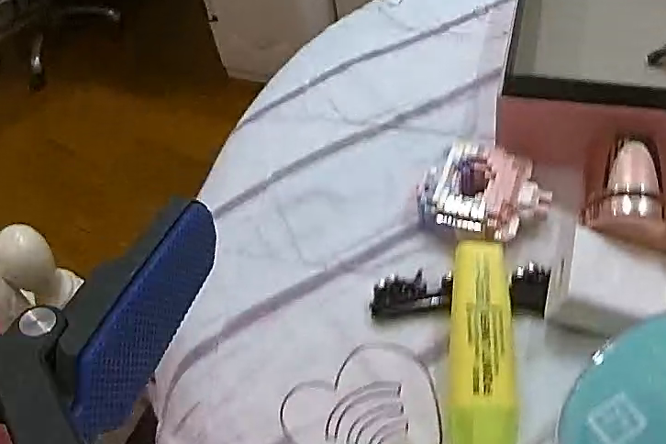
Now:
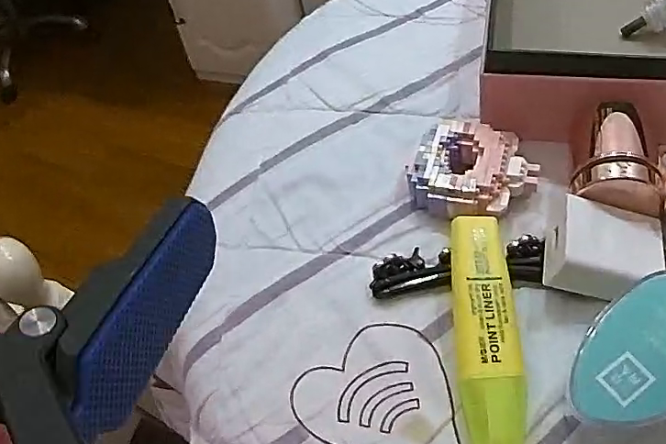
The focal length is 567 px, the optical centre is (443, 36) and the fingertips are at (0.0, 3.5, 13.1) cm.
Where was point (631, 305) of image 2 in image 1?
[631, 344]
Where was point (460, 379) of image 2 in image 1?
[451, 406]
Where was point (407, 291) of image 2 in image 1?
[406, 313]
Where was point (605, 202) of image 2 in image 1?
[615, 235]
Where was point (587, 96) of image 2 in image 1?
[605, 125]
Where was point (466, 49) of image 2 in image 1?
[487, 68]
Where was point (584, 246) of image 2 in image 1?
[590, 279]
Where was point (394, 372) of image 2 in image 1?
[385, 394]
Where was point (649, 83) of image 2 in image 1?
out of view
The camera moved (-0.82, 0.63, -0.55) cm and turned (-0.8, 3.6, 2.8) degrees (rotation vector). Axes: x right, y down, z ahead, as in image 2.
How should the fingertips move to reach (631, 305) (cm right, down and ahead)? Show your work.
Same point in image 1: (631, 344)
Lens distortion: too large to triangulate
Depth by eye ≈ 19.0 cm
Right of the camera ≈ 7.2 cm
Down from the camera ≈ 10.3 cm
From the fingertips = (right, down, depth) − fingertips = (7.2, 10.3, 19.0) − (0.0, 3.5, 13.1) = (7.2, 6.8, 5.9) cm
Between the fingers? no
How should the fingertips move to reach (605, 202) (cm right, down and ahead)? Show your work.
Same point in image 1: (615, 235)
Lens distortion: too large to triangulate
Depth by eye ≈ 23.9 cm
Right of the camera ≈ 7.3 cm
Down from the camera ≈ 7.4 cm
From the fingertips = (right, down, depth) − fingertips = (7.3, 7.4, 23.9) − (0.0, 3.5, 13.1) = (7.3, 3.9, 10.8) cm
Between the fingers? no
